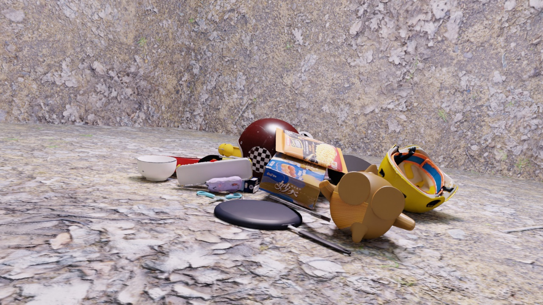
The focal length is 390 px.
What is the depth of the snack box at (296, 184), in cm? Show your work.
Edges: (263, 172), (320, 191)
Actual size ≈ 16.7 cm
Apparent size = √((320 - 263)² + (191 - 172)²) = 60 px
Depth = focal length · actual size / apparent size = 390 · 16.7 / 60 = 108.5 cm
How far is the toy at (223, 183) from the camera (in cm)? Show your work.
Edges: (206, 185), (242, 182)
Actual size ≈ 10.1 cm
Apparent size = √((242 - 206)² + (185 - 182)²) = 36 px
Depth = focal length · actual size / apparent size = 390 · 10.1 / 36 = 109.4 cm
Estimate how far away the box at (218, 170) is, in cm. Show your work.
Edges: (176, 175), (251, 166)
Actual size ≈ 21.6 cm
Apparent size = √((251 - 176)² + (175 - 166)²) = 76 px
Depth = focal length · actual size / apparent size = 390 · 21.6 / 76 = 110.8 cm
